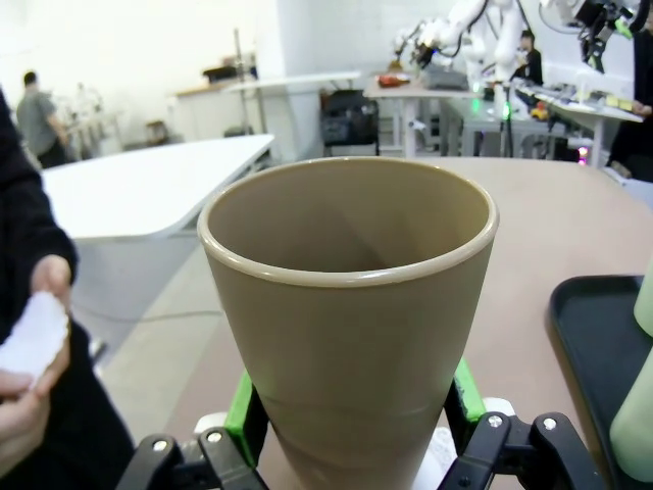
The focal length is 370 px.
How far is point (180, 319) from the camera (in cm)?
159.9
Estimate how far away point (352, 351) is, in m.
0.073
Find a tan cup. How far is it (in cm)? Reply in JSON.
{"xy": [368, 372], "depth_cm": 7.7}
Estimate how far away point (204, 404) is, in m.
0.241
